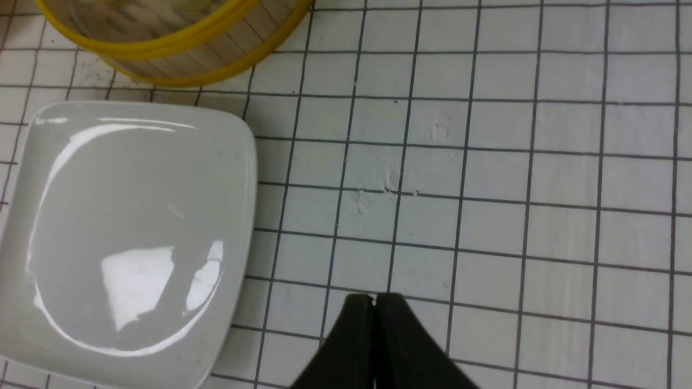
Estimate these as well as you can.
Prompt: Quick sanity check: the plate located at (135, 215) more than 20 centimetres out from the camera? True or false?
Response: true

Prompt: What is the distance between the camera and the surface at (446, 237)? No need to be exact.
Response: From where the picture was taken, the surface at (446, 237) is about 37 centimetres away.

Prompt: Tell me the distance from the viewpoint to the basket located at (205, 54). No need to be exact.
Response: The basket located at (205, 54) lies at roughly 40 centimetres from the camera.

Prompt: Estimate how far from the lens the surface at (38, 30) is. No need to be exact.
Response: The surface at (38, 30) has a depth from the camera of 50 centimetres.

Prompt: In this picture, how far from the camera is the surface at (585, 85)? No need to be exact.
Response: The surface at (585, 85) has a depth from the camera of 37 centimetres.

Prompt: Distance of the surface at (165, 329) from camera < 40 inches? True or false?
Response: true

